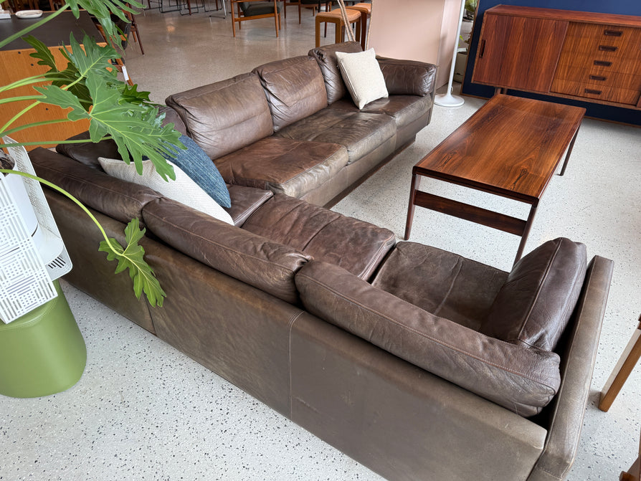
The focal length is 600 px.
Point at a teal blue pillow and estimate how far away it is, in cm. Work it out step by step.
Location: (202, 171)
Edge pixels: (180, 137), (230, 206)
Size in the image = sqrt((230 - 180)^2 + (206 - 137)^2) = 85 px
Real size ≈ 31.9 cm
Distance = focal length * real size / size in the image = 600 * 31.9 / 85 = 225.2 cm
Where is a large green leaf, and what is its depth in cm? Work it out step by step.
Location: (110, 106)
Edge pixels: (33, 41), (175, 176)
Size in the image = sqrt((175 - 33)^2 + (176 - 41)^2) = 196 px
Real size ≈ 50.5 cm
Distance = focal length * real size / size in the image = 600 * 50.5 / 196 = 154.6 cm
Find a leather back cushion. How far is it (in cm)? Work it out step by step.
Location: (431, 340)
Edge pixels: (295, 278), (553, 394)
Size in the image = sqrt((553 - 295)^2 + (394 - 278)^2) = 283 px
Real size ≈ 66.1 cm
Distance = focal length * real size / size in the image = 600 * 66.1 / 283 = 140.1 cm
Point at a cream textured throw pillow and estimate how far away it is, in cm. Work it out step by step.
Location: (167, 188)
Edge pixels: (100, 157), (233, 221)
Size in the image = sqrt((233 - 100)^2 + (221 - 157)^2) = 148 px
Real size ≈ 49.6 cm
Distance = focal length * real size / size in the image = 600 * 49.6 / 148 = 201.1 cm
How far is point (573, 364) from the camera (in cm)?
141.0
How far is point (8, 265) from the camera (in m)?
1.653
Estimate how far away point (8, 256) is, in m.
1.641
